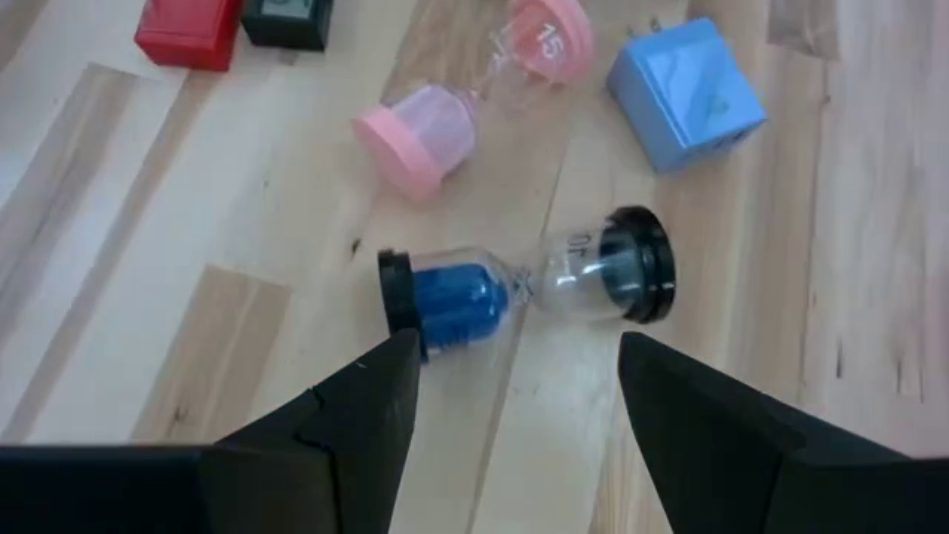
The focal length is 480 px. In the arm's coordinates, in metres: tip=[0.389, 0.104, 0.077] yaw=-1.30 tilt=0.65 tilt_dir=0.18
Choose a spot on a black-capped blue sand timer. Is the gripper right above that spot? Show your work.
Black-capped blue sand timer: at (522, 289)
Spot straight below the gripper: (485, 375)
Offset right in the image ≈ 0.011 m
Offset up in the image ≈ 0.030 m
Image right, in the arm's axes = (cos(yaw), sin(yaw)) = (cos(-1.30), sin(-1.30)) = (0.267, -0.964)
Image up, in the arm's axes = (-sin(yaw), cos(yaw)) = (0.964, 0.267)
Move = offset right · image right + offset up · image up = 0.011 · (0.267, -0.964) + 0.030 · (0.964, 0.267) = (0.032, -0.003) m
New position = tip + move = (0.389, 0.104) + (0.032, -0.003) = (0.421, 0.101) m
Length of the move = √(0.032² + (-0.003)²) = 0.032 m
Lined up (within 0.02 m)? 0.032 ≥ 0.02, so no
